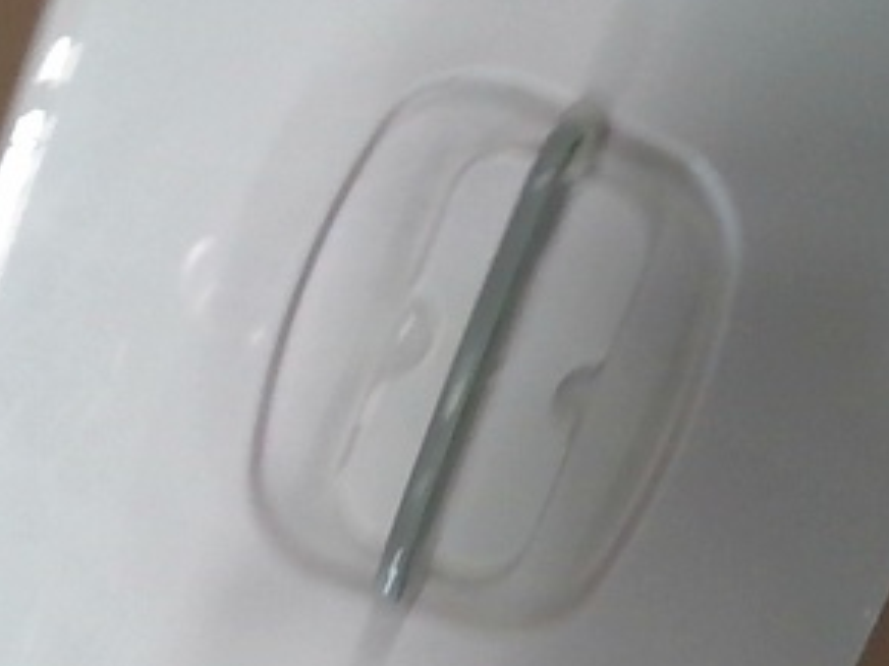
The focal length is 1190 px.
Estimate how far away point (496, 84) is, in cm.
26.8
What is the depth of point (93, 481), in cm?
27.3
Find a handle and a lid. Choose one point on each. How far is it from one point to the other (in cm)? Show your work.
Handle: pixel (481, 355), depth ≈ 28.2 cm
Lid: pixel (777, 56), depth ≈ 27.5 cm
Gap in the image plane ≈ 9.8 cm
Depth gap = 28.2 − 27.5 = 0.7 cm
Total distance = √(gap in the image plane² + depth gap²) = √(9.8² + 0.7²) = 9.8 cm
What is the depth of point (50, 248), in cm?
25.8
